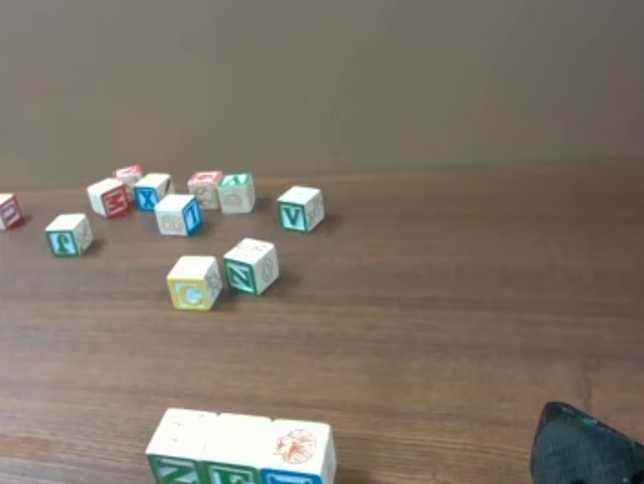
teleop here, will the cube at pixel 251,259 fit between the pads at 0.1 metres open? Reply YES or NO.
YES
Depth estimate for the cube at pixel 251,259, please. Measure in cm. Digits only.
44.6
